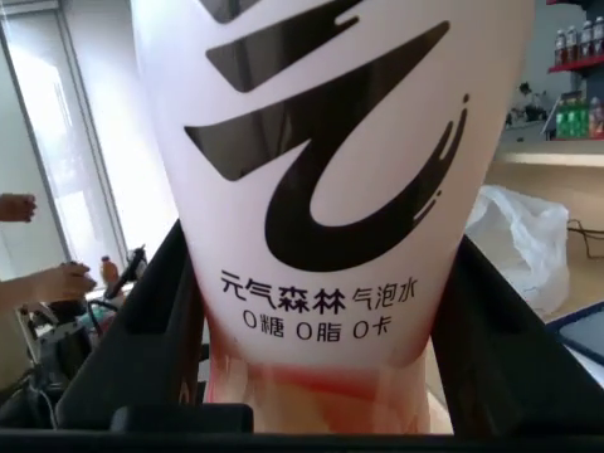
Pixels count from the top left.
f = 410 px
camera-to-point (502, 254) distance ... 68.8 cm
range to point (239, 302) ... 7.8 cm
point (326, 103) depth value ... 5.5 cm
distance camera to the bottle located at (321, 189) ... 6.2 cm
